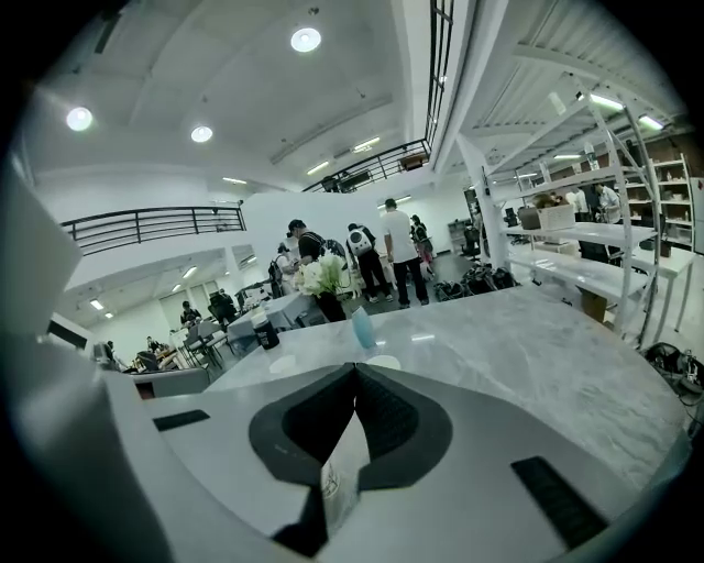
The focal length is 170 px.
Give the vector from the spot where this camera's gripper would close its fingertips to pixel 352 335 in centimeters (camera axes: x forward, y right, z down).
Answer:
(47.3, -0.6, 13.4)

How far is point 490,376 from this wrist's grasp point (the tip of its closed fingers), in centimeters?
30.8

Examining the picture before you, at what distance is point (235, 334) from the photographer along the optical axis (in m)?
1.399

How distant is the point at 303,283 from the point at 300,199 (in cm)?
403.7

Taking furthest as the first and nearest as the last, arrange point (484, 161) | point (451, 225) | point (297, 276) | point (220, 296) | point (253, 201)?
1. point (451, 225)
2. point (253, 201)
3. point (220, 296)
4. point (484, 161)
5. point (297, 276)

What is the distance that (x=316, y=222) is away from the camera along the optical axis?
12.208 feet

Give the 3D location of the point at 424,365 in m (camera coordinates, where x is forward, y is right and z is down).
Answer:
(0.334, 0.151, 0.182)

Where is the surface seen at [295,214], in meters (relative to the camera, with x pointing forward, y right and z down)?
(3.763, -1.485, -1.689)

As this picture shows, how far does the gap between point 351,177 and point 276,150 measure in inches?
118.44

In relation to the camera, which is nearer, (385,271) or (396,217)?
(396,217)

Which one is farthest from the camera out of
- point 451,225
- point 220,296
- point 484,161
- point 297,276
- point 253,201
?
point 451,225

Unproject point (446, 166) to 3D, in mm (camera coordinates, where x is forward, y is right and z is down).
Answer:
(3268, 2196, -2868)

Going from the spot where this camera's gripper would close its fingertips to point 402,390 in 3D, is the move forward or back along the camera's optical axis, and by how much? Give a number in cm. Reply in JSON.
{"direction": "back", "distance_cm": 3.5}

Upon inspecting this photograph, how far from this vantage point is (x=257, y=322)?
0.656 metres

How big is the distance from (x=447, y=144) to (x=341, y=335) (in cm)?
388.2

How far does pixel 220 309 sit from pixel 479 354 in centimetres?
410.3

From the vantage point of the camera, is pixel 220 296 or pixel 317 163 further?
pixel 317 163

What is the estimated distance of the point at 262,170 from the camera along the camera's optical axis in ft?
15.718

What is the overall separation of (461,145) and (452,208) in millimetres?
2930

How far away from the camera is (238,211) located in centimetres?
416.1

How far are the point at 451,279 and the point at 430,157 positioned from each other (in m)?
3.258

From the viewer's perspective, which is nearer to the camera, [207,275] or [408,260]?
[408,260]

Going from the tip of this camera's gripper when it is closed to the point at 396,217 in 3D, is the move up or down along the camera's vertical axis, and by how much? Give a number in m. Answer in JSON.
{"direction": "up", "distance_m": 0.921}

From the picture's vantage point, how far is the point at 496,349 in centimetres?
28.4

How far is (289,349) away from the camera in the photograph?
61.8cm

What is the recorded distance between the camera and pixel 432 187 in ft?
14.730

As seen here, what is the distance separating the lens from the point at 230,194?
4.173 m
